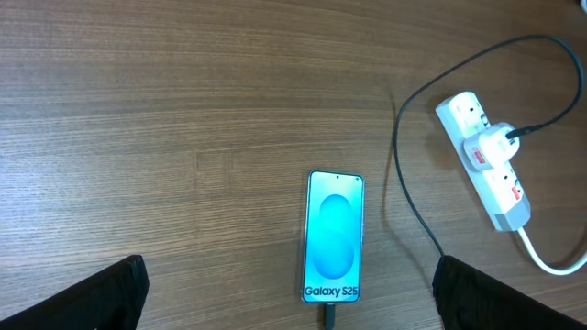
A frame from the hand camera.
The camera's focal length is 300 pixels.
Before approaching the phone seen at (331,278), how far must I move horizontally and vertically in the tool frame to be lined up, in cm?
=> It's 4.2 cm right and 18.7 cm down in the gripper's frame.
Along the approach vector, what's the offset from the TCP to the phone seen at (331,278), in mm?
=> About 173 mm, forward only.
